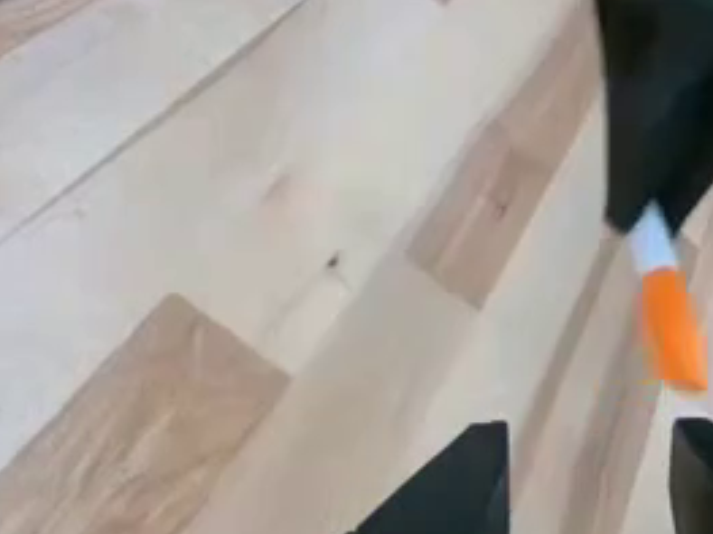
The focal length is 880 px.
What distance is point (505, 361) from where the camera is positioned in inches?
13.02

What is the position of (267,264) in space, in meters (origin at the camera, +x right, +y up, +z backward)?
(-0.029, 0.001, -0.306)

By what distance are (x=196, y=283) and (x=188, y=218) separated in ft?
0.081

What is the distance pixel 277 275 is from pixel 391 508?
228 millimetres

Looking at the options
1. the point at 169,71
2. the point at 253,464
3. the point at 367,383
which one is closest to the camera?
the point at 253,464

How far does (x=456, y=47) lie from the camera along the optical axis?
0.424m

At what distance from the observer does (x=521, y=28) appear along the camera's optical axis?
0.462 meters

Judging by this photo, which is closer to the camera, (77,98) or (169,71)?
(77,98)

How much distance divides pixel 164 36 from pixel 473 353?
16.1cm

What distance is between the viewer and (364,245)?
1.083 feet

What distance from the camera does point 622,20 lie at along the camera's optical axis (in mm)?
244

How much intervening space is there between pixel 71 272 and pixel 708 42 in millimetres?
190

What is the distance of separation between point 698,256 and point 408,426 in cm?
21.4

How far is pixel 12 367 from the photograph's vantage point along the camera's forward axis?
25.1cm

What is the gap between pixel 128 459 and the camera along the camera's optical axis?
25.0cm

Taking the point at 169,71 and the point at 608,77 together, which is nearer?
the point at 608,77

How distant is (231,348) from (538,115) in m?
0.216

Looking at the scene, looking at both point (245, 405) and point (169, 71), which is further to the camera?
point (169, 71)

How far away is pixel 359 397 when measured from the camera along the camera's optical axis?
293 millimetres

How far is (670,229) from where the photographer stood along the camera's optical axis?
250mm

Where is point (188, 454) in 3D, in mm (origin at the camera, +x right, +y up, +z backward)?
(-46, -53, -258)

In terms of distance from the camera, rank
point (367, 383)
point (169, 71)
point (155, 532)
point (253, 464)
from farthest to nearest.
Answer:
point (169, 71), point (367, 383), point (253, 464), point (155, 532)

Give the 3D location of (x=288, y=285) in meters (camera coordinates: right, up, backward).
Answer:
(-0.021, -0.007, -0.305)
